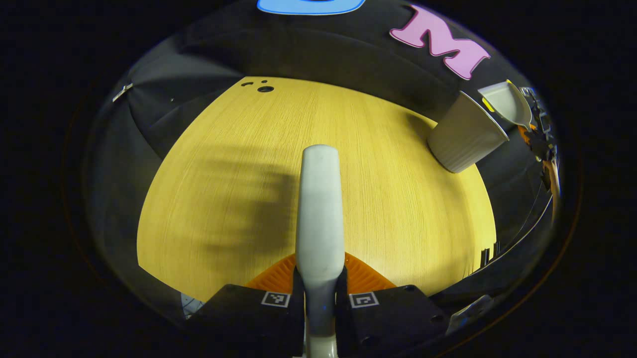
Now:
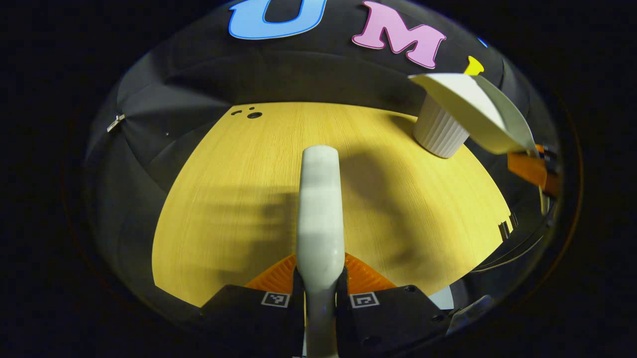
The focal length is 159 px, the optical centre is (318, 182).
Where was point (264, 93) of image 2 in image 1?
[280, 68]
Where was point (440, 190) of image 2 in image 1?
[439, 205]
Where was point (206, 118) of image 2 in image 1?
[215, 86]
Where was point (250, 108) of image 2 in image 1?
[262, 81]
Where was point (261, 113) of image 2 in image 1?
[272, 88]
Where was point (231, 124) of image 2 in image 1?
[239, 95]
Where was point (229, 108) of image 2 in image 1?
[240, 78]
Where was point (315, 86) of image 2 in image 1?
[338, 69]
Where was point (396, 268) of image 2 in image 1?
hidden
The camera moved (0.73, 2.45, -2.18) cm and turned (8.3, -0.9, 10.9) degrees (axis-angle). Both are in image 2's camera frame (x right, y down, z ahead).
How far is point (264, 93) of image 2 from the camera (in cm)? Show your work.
In image 1: (280, 68)
Lens distortion: too large to triangulate
Estimated depth ≈ 51.7 cm
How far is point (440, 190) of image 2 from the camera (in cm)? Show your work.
In image 1: (439, 205)
Lens distortion: too large to triangulate
Estimated depth ≈ 30.3 cm
